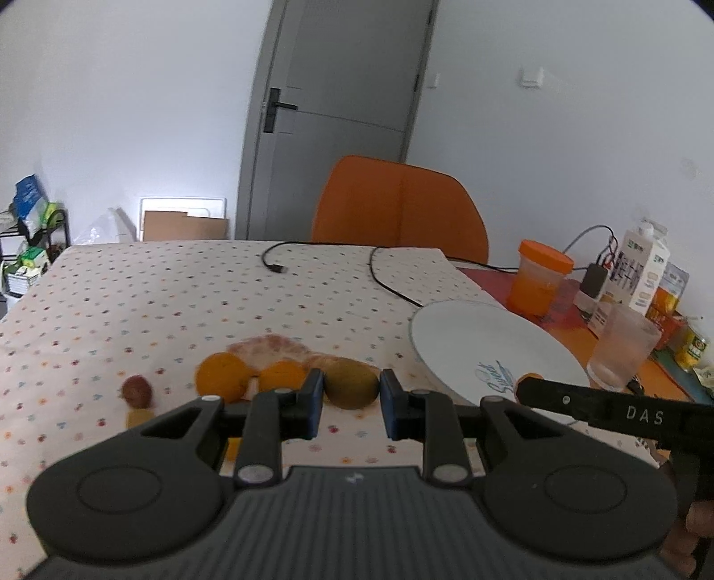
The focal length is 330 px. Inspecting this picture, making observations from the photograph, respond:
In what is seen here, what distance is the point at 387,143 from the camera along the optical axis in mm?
1675

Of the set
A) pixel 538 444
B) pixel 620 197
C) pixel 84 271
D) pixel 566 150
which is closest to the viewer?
pixel 538 444

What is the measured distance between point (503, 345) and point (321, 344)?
8.39 inches

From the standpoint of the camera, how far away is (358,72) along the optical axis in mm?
1423

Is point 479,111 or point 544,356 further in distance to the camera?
point 479,111

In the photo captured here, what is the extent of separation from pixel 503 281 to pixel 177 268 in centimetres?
57.8

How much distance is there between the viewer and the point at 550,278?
46.7 cm

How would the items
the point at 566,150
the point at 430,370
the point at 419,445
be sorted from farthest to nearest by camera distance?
1. the point at 566,150
2. the point at 430,370
3. the point at 419,445

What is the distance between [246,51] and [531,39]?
125.8 cm

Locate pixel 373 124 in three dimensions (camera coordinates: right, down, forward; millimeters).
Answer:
(100, -924, 1595)

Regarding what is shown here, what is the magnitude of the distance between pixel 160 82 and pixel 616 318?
1.829m

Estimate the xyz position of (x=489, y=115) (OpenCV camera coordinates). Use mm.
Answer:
(542, -739, 1114)

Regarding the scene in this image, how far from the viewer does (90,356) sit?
8.91 inches

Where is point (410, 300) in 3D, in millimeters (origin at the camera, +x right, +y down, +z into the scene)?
(72, 2, 430)

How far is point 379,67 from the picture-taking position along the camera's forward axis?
1.438 meters

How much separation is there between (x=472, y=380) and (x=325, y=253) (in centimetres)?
32.5

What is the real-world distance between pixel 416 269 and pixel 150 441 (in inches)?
20.62

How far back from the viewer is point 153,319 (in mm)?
296

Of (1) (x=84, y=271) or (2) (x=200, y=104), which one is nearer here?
(1) (x=84, y=271)

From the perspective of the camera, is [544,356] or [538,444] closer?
[538,444]

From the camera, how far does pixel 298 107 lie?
1432 millimetres

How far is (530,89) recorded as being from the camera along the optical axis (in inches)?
35.14

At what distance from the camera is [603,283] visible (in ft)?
1.821
